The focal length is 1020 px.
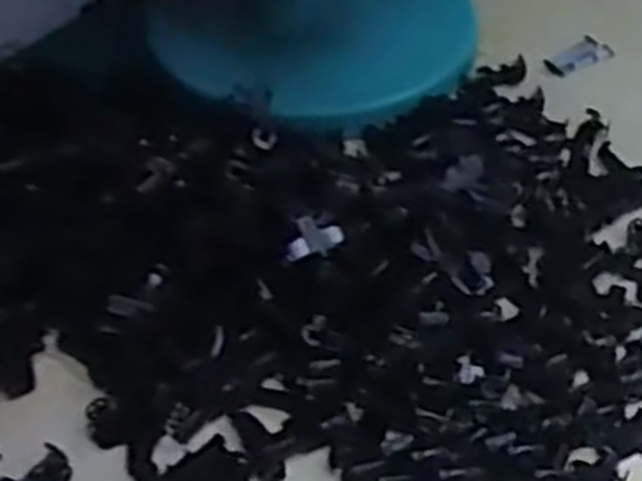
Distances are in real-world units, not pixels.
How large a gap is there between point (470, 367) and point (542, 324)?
0.147 feet

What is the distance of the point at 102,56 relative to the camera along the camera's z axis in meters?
0.688

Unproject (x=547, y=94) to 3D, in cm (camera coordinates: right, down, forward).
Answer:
(13.9, -9.0, 62.8)

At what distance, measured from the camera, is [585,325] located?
484mm

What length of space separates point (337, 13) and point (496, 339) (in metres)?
0.277

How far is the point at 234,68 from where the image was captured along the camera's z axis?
2.240ft

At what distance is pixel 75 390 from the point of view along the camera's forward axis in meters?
0.500

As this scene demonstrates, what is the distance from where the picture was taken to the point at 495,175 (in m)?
0.552

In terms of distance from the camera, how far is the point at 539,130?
601mm

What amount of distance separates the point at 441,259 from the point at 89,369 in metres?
0.171

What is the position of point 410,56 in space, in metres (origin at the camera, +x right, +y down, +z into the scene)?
(0.059, -0.117, 0.672)

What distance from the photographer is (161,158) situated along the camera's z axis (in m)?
0.550

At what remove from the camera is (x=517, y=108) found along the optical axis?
0.617 meters

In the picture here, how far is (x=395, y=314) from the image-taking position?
49.2 cm

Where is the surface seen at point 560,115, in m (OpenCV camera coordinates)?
(0.144, -0.077, 0.614)
